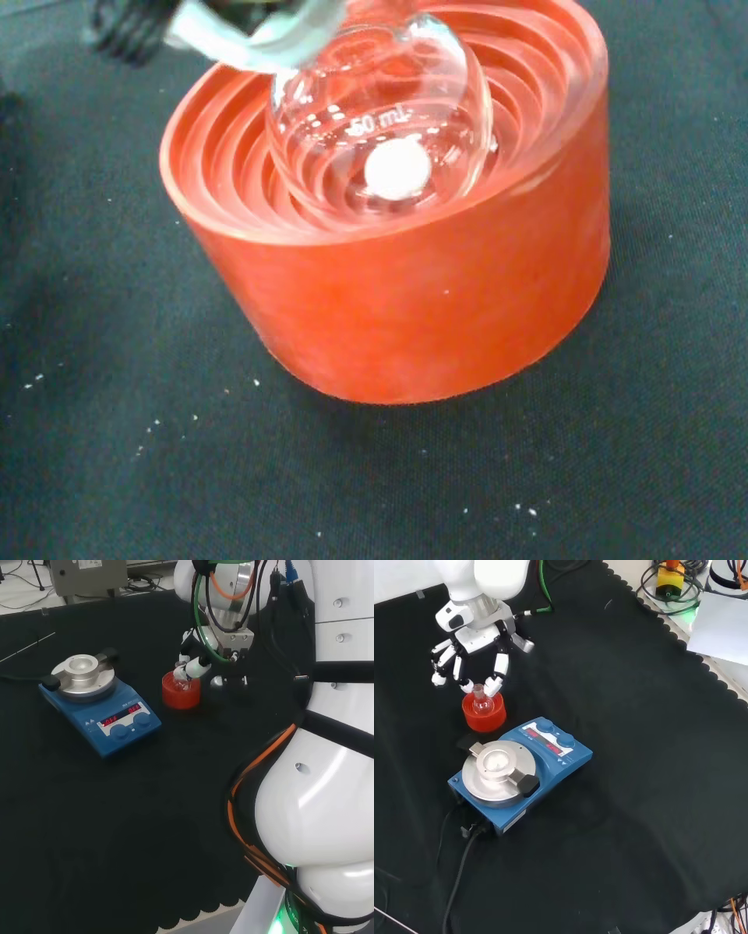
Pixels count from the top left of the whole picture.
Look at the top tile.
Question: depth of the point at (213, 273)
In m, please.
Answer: 0.199

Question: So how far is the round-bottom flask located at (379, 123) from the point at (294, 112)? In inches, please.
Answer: 0.7

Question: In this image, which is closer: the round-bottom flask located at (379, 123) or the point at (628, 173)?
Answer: round-bottom flask located at (379, 123)

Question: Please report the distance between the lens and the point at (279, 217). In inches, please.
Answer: 6.0

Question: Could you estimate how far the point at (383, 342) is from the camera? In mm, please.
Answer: 139

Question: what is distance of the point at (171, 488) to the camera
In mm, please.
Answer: 155

